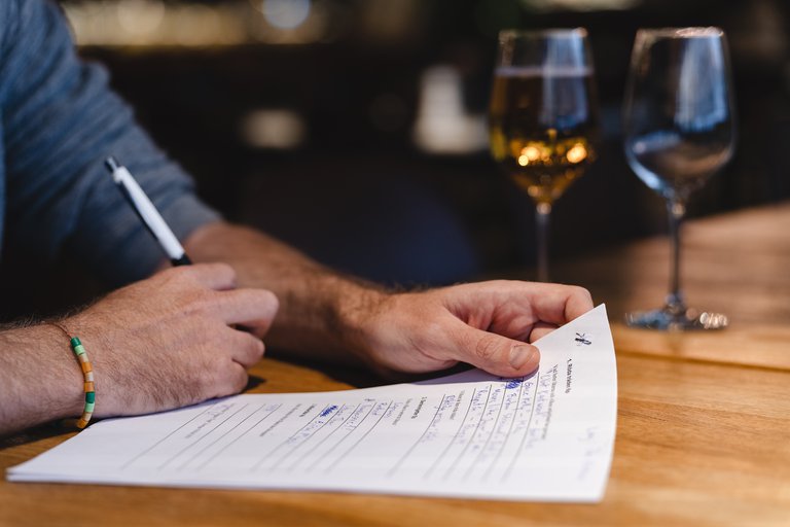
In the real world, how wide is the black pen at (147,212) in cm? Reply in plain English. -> 1.2 cm, roughly.
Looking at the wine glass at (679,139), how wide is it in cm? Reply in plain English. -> Close to 7.2 cm.
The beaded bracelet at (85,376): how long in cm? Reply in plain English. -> It's about 5.6 cm long.
